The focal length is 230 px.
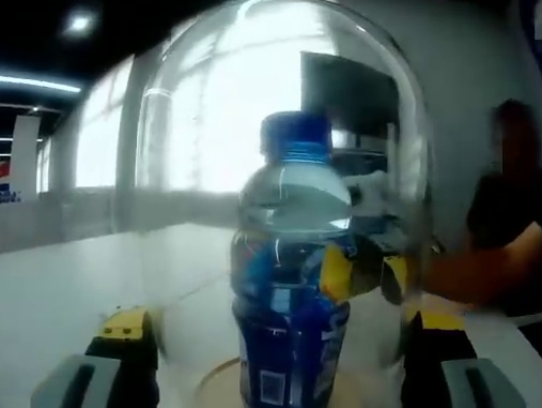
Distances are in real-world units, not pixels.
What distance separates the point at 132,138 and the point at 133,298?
2.234m

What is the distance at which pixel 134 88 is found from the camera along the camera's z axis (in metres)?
1.987

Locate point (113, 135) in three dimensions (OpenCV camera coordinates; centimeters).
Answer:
(-187.9, -84.8, 214.3)

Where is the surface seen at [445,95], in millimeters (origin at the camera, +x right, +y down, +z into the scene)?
(941, -617, 859)

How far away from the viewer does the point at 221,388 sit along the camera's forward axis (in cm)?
14.9

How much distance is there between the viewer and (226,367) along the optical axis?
0.178 metres

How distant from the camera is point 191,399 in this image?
13.1 cm

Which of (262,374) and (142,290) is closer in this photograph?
(262,374)

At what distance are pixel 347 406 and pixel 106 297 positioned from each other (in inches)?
16.61

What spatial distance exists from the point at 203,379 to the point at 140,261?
495mm

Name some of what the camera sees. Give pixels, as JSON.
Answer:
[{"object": "white table", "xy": [29, 300]}, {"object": "dark shirt", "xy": [493, 209]}]

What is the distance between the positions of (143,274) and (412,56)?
1.608 metres

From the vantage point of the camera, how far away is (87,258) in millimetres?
501

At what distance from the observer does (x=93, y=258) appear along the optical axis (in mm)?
509

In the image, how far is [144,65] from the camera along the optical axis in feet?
6.307

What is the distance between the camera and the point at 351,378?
0.538 feet
